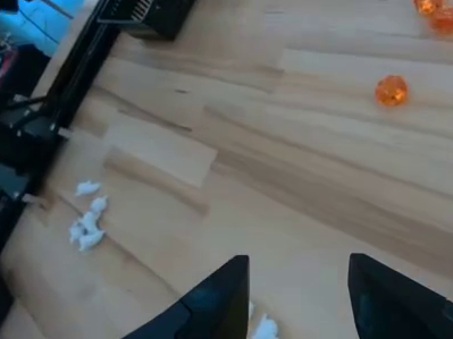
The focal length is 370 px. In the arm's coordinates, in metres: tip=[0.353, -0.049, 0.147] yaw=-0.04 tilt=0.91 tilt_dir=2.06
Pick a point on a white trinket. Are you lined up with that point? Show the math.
White trinket: at (262, 330)
Going straight down, the gripper lands at: (420, 311)
Gap right in the picture ≈ -0.108 m
Gap up in the picture ≈ -0.008 m
Picture right, in the arm's axes = (cos(yaw), sin(yaw)) = (cos(-0.04), sin(-0.04)) = (0.999, -0.040)
Picture up, in the arm's axes = (-sin(yaw), cos(yaw)) = (0.040, 0.999)
Move = gap right · picture right + gap up · picture up = -0.108 · (0.999, -0.040) + (-0.008) · (0.040, 0.999) = (-0.108, -0.004) m
Goal = tip + move = (0.353, -0.049) + (-0.108, -0.004) = (0.245, -0.053) m
Distance to move = √((-0.108)² + (-0.004)²) = 0.108 m
Lined up (within 0.02 m)? 0.108 ≥ 0.02, so no
